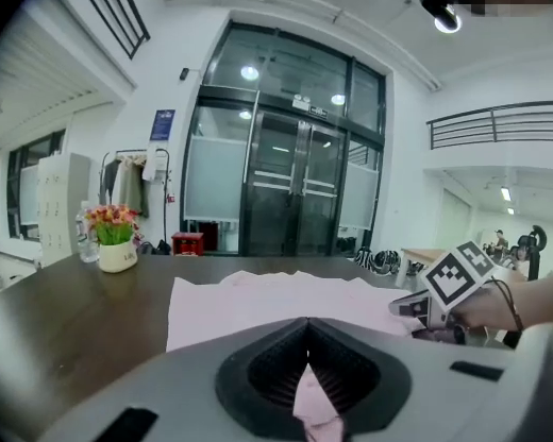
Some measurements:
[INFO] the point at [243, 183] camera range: 240 centimetres
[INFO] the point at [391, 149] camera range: 254 centimetres
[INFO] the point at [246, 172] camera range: 238 centimetres
